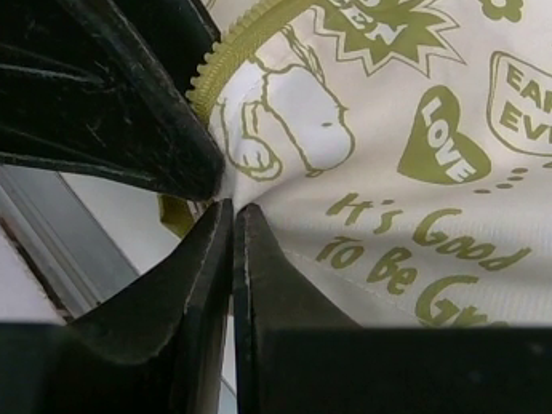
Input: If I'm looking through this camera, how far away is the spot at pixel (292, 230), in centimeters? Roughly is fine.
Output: 16 centimeters
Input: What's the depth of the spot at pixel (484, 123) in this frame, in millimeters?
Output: 185 millimeters
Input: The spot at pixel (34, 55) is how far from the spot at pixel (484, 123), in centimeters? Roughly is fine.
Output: 13 centimeters
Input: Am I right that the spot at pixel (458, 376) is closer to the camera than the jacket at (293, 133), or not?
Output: yes
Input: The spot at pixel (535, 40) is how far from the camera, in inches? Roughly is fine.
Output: 8 inches
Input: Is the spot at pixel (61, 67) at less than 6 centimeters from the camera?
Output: no
